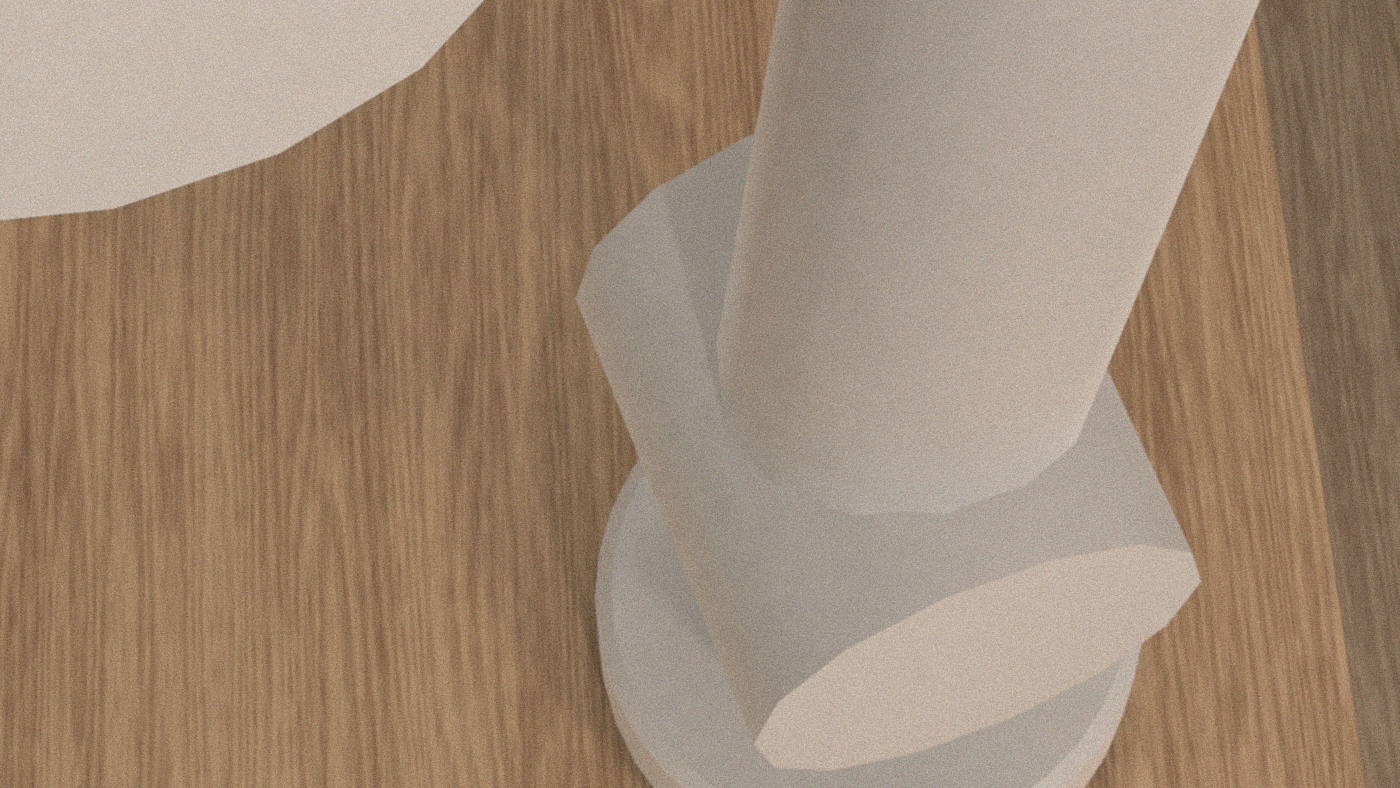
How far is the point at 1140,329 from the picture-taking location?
0.897 metres

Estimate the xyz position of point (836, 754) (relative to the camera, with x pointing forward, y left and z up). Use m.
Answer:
(0.750, -0.029, -0.077)

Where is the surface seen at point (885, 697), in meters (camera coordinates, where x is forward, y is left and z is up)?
(0.726, -0.038, -0.062)

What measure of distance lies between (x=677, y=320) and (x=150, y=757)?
0.695 feet

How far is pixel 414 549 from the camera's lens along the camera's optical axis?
0.877 meters

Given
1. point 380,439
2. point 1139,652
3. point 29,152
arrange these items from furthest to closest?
point 380,439, point 1139,652, point 29,152

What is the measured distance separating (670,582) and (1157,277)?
160mm

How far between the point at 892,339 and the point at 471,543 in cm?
27.2

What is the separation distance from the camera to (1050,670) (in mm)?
753

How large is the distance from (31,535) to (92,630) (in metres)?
0.030

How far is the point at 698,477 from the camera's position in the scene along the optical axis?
28.32 inches

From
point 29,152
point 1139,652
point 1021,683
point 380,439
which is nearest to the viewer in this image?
point 29,152

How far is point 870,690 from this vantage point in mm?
718

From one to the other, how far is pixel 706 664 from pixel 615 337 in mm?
114

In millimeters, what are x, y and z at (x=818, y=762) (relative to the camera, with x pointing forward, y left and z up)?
(751, -25, -78)

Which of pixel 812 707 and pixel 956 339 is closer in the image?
pixel 956 339

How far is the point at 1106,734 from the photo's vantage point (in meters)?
0.823

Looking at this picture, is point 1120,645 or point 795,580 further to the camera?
point 1120,645

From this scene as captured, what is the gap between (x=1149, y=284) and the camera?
2.960 feet

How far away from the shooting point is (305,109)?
445mm

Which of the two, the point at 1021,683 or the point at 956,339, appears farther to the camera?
the point at 1021,683

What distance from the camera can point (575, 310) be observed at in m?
0.902

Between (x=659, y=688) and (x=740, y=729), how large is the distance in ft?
0.070
